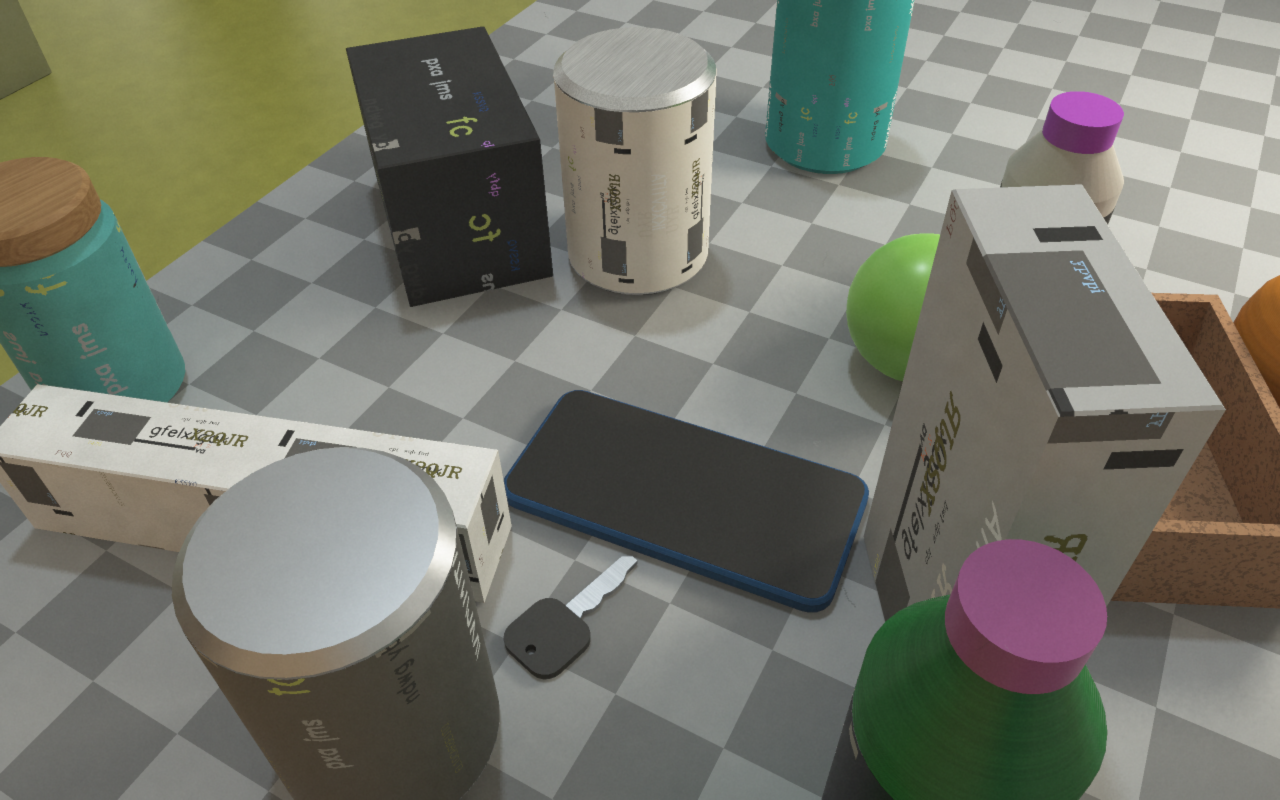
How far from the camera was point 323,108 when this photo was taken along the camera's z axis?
2129mm

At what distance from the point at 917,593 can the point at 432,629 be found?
16.0 cm

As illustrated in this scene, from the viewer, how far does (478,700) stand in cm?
30.2

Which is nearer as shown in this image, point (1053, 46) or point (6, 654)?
point (6, 654)

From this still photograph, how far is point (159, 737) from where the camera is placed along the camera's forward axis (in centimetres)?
33.7

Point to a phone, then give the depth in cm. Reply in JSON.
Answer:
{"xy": [692, 498], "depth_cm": 39.6}

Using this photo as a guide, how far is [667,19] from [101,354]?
472 mm

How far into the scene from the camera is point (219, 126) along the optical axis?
208.2 cm

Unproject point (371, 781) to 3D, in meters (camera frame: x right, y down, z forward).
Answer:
(-0.077, 0.110, 0.281)

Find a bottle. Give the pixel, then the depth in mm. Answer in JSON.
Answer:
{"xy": [981, 688], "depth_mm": 210}

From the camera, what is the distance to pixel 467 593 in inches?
10.95

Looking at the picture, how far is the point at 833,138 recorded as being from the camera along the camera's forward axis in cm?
54.9

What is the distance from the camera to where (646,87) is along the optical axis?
16.73 inches

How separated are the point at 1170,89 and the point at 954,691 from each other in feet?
1.870

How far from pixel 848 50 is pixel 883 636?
36.5 centimetres

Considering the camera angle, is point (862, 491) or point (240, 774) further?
point (862, 491)

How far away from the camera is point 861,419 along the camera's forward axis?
1.433 ft

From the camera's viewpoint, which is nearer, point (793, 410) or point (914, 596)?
point (914, 596)

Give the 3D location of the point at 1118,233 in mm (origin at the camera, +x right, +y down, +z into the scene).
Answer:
(259, -90, 530)
